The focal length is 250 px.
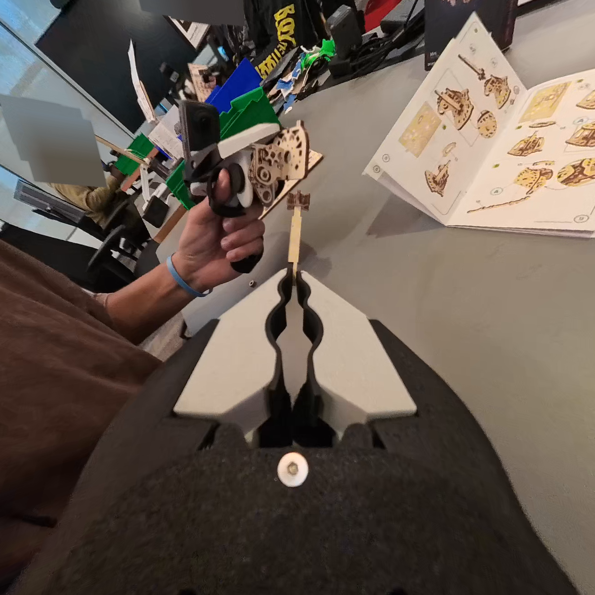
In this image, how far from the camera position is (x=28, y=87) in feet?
10.91

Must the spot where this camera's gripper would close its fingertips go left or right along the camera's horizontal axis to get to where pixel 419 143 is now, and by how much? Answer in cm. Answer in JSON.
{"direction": "right", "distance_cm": 10.3}

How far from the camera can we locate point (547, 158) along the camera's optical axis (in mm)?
197

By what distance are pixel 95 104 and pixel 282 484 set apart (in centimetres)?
535.7

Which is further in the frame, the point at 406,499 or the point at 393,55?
the point at 393,55

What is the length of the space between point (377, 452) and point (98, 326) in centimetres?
33.4

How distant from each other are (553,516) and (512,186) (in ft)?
0.72

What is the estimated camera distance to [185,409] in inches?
2.54

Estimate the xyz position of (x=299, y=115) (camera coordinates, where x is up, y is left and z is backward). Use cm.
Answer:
(43.7, -0.4, -60.1)

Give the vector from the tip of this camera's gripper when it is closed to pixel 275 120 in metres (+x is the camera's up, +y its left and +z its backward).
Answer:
(0.372, 0.048, -0.392)

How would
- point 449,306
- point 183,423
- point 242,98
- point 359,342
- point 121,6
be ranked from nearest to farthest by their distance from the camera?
point 183,423, point 359,342, point 449,306, point 242,98, point 121,6

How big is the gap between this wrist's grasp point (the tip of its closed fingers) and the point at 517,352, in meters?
0.14

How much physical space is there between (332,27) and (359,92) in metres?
0.14

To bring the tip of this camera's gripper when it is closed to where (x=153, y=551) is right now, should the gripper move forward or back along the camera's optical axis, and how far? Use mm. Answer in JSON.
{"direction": "back", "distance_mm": 112}

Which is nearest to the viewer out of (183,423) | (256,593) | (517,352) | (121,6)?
(256,593)

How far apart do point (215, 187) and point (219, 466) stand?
0.26 metres

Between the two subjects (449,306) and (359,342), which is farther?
(449,306)

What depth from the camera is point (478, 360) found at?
0.535ft

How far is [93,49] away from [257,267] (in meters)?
3.97

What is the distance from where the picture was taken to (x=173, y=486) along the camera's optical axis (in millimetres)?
47

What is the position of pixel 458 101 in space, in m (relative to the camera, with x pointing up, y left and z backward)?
(0.171, -0.140, -0.217)

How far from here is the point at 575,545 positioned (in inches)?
4.33

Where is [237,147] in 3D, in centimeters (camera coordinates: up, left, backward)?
(13.2, 5.3, -22.1)

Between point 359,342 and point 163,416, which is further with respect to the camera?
point 359,342

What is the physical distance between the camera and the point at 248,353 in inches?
3.19

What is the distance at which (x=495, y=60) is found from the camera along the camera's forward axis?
8.91 inches

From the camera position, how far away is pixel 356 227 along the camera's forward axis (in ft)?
0.97
